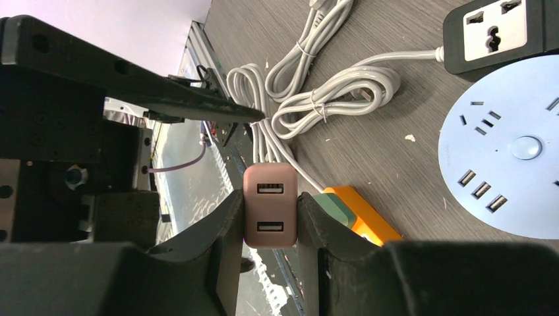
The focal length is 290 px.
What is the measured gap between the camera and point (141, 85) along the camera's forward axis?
146mm

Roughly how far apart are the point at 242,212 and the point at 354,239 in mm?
55

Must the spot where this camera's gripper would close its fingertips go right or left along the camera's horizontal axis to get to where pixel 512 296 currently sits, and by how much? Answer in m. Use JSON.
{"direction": "right", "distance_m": 0.028}

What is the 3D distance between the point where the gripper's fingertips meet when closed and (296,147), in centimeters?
25.3

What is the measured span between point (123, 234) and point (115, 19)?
70.7 cm

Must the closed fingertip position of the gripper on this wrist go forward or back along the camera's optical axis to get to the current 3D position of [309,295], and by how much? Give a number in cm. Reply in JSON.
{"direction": "back", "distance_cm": 6.0}

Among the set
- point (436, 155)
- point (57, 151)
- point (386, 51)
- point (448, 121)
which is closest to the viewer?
point (57, 151)

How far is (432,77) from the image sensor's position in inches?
9.74

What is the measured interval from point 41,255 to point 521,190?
22.4 centimetres

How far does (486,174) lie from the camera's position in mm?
188

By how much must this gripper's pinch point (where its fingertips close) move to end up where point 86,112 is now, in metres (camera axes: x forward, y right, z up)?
(0.000, -0.098, 0.044)

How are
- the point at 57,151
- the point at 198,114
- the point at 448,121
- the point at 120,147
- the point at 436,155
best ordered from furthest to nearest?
the point at 436,155
the point at 448,121
the point at 120,147
the point at 198,114
the point at 57,151

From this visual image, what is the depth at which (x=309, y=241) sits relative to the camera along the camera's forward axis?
9.2 centimetres

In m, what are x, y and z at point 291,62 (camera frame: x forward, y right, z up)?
(0.374, 0.021, 0.129)

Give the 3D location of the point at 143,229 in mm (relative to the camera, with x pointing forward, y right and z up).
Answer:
(190, -89, -46)

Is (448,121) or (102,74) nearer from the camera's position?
(102,74)

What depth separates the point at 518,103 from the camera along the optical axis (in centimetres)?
17.3

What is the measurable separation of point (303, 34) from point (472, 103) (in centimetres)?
22.3

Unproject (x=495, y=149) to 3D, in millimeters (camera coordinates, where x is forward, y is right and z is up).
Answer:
(183, 143, 8)

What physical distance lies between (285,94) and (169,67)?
1.906 feet

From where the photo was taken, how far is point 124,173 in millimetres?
193

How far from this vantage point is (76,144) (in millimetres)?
146

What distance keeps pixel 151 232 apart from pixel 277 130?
0.741 feet

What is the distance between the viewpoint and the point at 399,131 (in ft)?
0.893

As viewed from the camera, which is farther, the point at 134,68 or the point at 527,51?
the point at 527,51

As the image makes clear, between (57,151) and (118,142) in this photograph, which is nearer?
(57,151)

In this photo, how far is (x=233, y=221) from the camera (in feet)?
0.327
